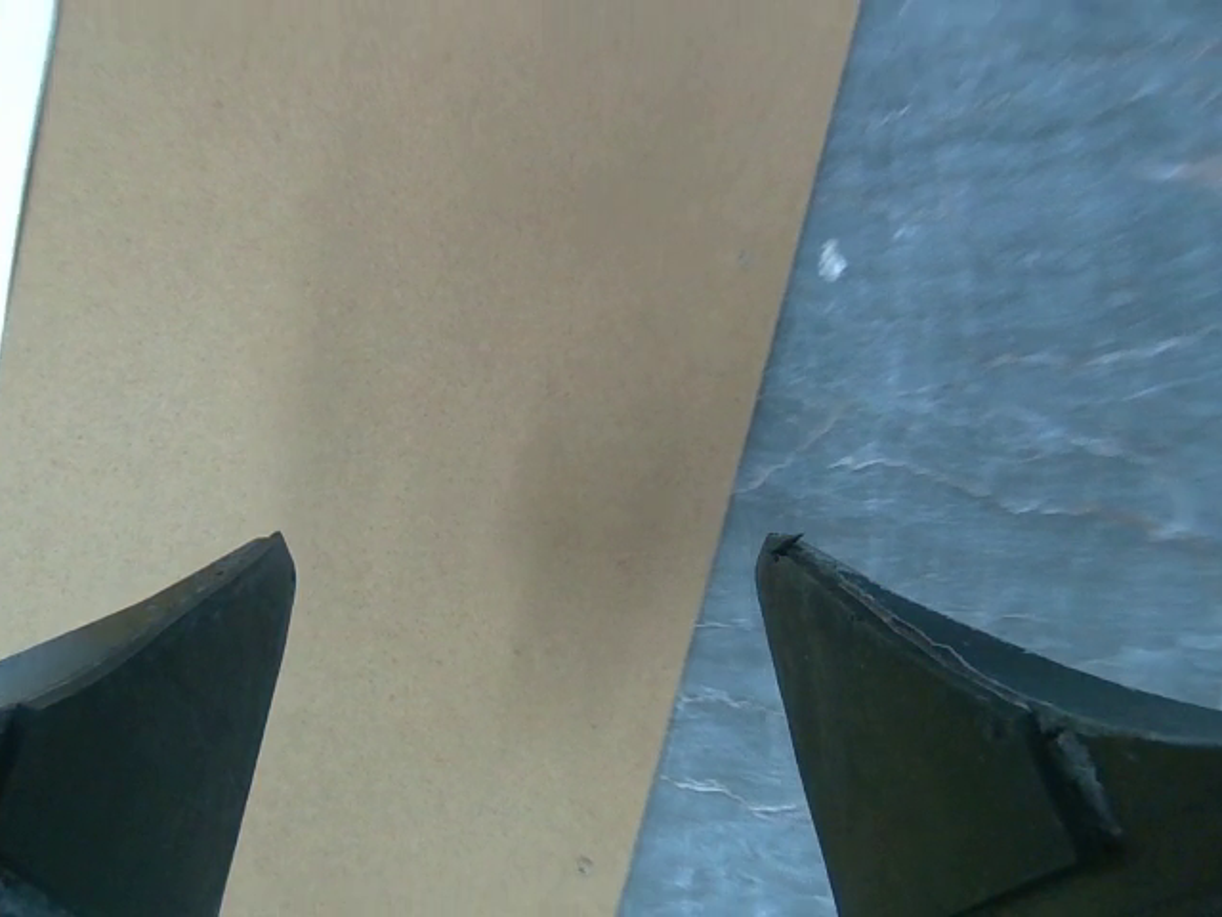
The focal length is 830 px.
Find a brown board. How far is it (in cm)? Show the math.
Location: (409, 230)
Opposite edges: (0, 358), (729, 490)
Apparent span = √((729 − 0)² + (490 − 358)²) = 741 px
Actual span ≈ 21.4 cm
Depth = focal length × actual span ÷ apparent span = 830 × 21.4 ÷ 741 = 24.0 cm
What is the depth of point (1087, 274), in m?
0.235
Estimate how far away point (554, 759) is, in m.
0.243
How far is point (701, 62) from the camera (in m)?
0.233
